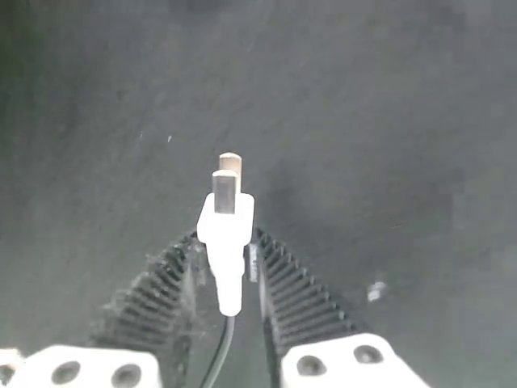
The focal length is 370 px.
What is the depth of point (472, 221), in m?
0.189
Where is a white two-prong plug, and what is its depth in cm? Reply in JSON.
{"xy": [224, 224], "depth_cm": 11.5}
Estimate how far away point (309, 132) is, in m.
0.161
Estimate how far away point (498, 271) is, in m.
0.201
